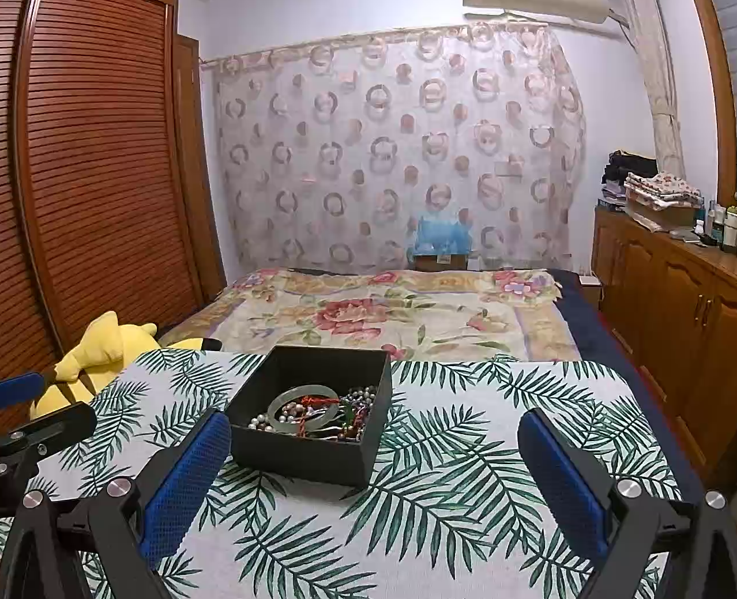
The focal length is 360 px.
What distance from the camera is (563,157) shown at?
5.687 ft

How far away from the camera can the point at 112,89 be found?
81.1 centimetres

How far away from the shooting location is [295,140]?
2.032 m

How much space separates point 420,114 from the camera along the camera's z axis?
186.4cm

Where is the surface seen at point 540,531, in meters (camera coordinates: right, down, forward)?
(0.126, 0.169, 0.197)

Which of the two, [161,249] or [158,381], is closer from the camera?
[158,381]

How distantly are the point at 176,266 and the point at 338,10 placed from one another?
1814mm

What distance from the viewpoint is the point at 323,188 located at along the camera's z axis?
6.964 ft

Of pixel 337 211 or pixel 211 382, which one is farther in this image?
pixel 337 211

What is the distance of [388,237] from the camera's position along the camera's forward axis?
217.8 centimetres

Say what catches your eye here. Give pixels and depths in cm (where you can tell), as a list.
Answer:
- slatted wardrobe (59,156)
- palm-leaf tablecloth (434,531): 21.7 cm
- yellow plush toy (94,358): 60.5 cm
- black open box (301,459): 25.9 cm

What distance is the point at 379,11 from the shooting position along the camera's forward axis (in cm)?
163.8

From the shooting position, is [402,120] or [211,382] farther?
[402,120]

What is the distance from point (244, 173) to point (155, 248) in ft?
3.931

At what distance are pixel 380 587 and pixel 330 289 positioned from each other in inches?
51.99

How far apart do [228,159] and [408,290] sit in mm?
1630

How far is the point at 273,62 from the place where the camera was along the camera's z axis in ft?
6.074

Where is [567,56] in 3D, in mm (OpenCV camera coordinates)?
(1168, -1470, 1499)
